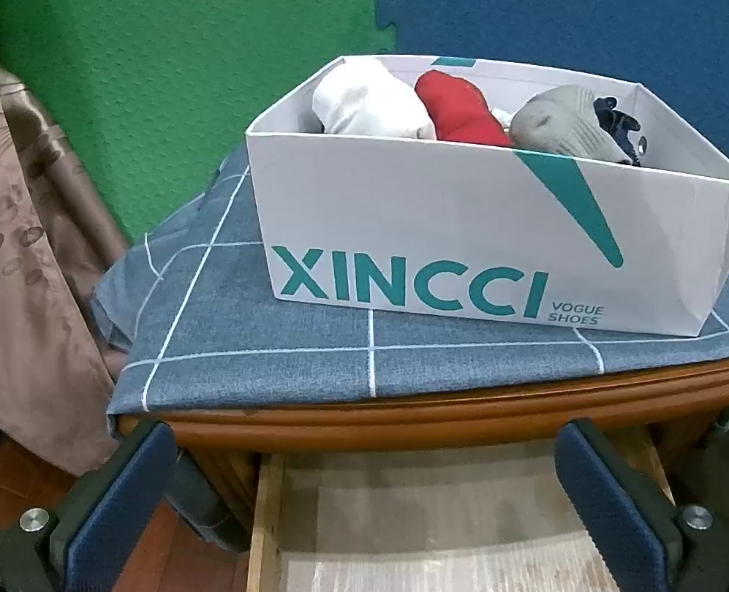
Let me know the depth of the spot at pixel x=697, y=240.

201 millimeters

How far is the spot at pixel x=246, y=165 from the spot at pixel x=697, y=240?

421 millimeters

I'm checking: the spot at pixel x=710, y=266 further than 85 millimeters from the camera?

yes

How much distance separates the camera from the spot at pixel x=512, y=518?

380 millimeters

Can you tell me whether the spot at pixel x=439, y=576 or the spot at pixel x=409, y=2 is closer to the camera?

the spot at pixel x=439, y=576

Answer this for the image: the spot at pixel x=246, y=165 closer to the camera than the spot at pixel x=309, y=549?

no

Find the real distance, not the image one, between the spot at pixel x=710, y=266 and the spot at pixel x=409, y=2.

448 millimeters

